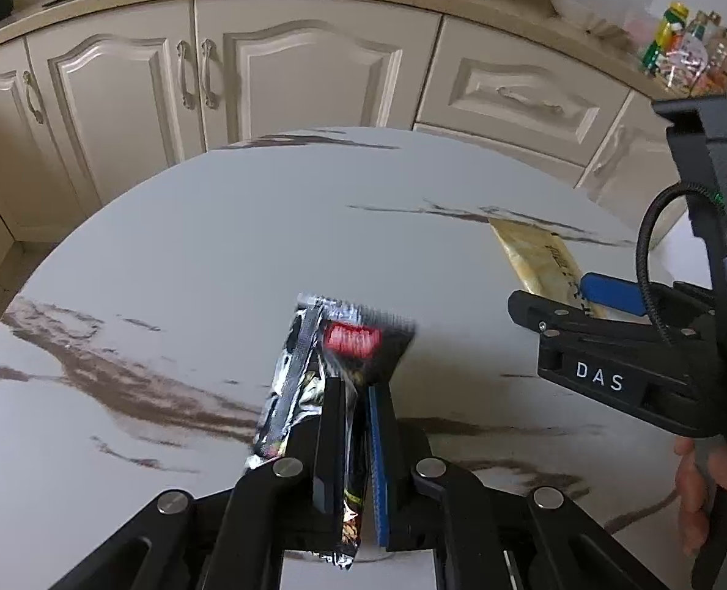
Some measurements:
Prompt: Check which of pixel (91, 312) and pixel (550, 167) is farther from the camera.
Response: Pixel (550, 167)

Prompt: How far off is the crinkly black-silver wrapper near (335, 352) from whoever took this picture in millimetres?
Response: 111 mm

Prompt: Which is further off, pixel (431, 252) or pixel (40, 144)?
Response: Pixel (40, 144)

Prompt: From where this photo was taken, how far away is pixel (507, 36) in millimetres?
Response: 482 mm

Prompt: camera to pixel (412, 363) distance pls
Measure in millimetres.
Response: 137 mm

